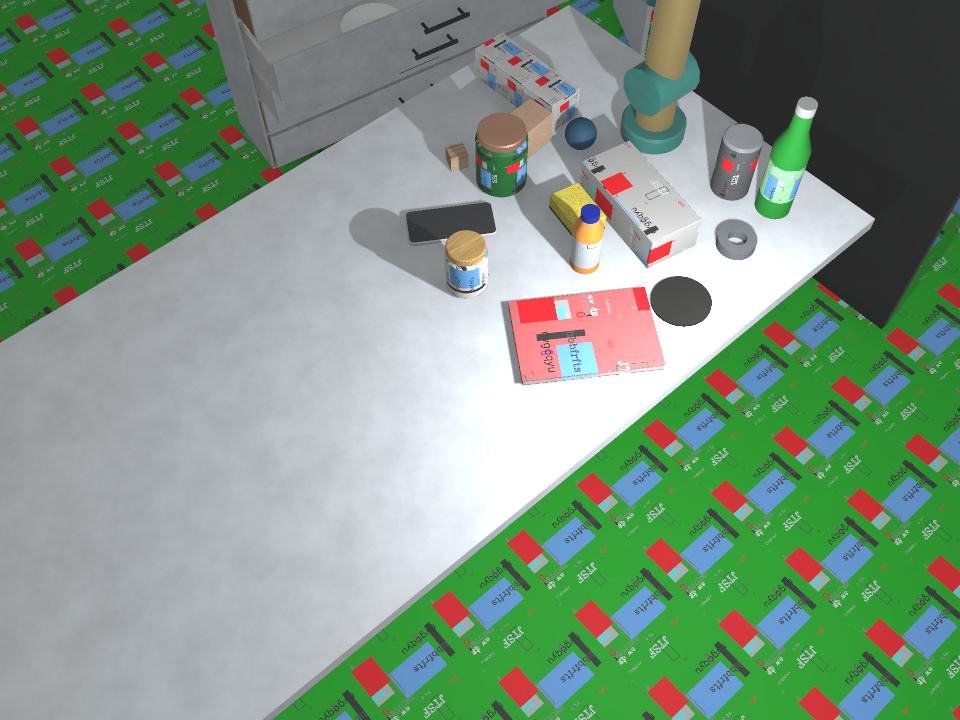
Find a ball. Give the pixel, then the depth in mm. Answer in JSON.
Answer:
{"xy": [580, 133], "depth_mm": 1750}

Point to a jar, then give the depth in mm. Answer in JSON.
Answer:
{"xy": [466, 264], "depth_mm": 1542}

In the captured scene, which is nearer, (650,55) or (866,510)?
(650,55)

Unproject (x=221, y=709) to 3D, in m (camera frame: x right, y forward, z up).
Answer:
(-0.327, 1.272, -0.442)

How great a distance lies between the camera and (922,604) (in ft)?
6.577

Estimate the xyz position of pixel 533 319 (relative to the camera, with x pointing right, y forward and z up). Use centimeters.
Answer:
(8.4, 157.9, 6.4)

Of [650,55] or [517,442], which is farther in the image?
[650,55]

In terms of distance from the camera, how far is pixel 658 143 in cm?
175.9

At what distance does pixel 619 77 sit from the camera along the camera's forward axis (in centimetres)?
189.6

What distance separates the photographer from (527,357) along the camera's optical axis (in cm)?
154.1

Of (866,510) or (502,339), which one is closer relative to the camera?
(502,339)

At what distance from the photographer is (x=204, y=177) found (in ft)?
8.699

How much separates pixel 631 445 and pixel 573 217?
708 millimetres

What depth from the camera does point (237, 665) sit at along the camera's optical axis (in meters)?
1.302

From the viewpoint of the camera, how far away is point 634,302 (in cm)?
159.5

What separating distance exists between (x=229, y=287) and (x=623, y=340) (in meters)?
0.641

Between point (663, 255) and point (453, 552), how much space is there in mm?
607

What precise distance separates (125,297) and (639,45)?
176.0 centimetres

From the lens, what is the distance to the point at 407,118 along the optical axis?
6.045 feet
